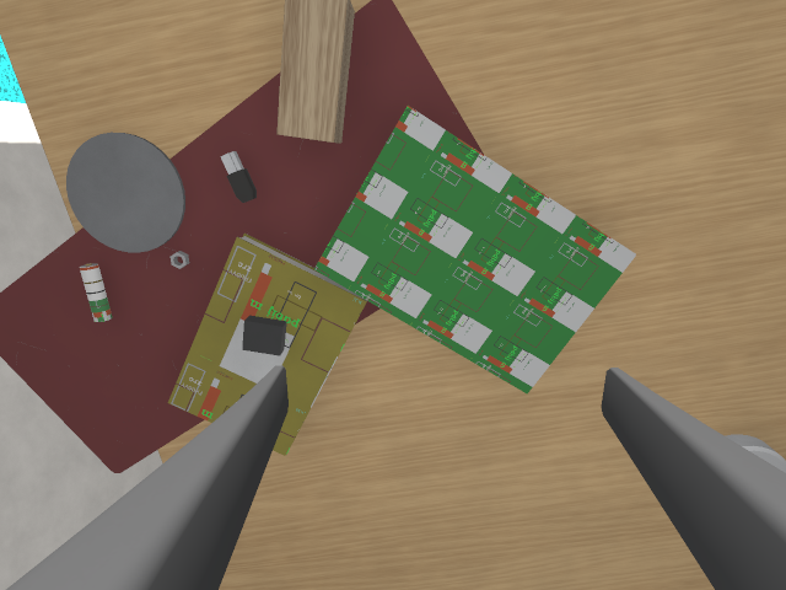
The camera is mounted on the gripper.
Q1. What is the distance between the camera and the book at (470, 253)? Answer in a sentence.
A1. That's 36.5 centimeters.

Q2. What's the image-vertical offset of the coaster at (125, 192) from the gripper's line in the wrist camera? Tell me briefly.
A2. 1.9 centimeters up relative to the gripper axis.

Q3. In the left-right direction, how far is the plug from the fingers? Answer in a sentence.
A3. That's 14.3 centimeters left.

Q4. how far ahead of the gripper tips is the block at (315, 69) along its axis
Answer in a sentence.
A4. It's 25.0 centimeters.

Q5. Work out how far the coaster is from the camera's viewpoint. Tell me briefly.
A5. Maybe 39.2 centimeters.

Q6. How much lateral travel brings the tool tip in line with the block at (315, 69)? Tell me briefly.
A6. About 7.3 centimeters left.

